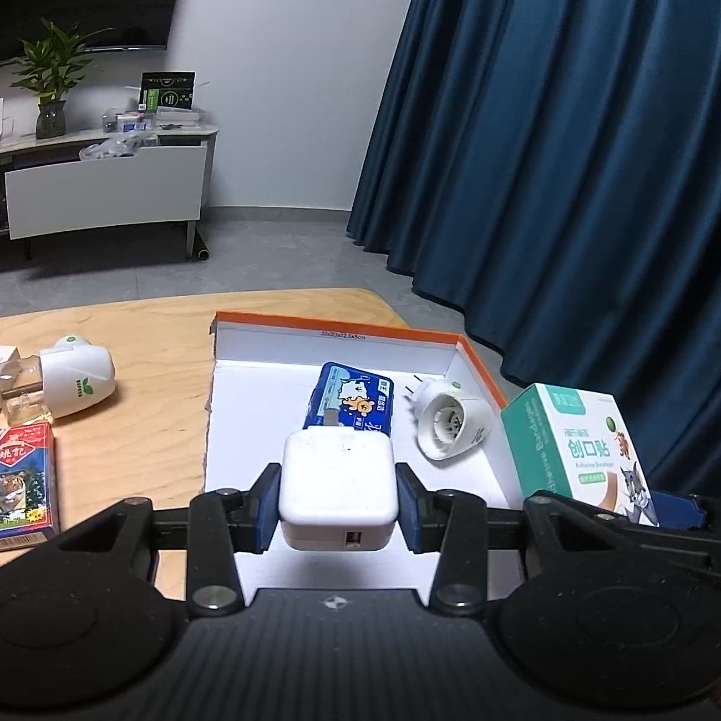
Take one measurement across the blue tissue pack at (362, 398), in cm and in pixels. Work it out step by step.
Real span ≈ 5.9 cm
Edge pixels: (312, 394), (392, 401)
Apparent span = sqrt((392 - 312)^2 + (401 - 394)^2) = 80 px
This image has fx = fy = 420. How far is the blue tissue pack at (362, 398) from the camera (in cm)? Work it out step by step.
Distance from the camera = focal length * real span / apparent span = 420 * 5.9 / 80 = 31.0 cm
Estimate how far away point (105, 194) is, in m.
0.933
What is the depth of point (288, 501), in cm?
12.8
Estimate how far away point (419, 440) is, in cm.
31.2
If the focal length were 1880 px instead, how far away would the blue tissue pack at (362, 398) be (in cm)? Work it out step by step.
Distance from the camera = focal length * real span / apparent span = 1880 * 5.9 / 80 = 138.7 cm
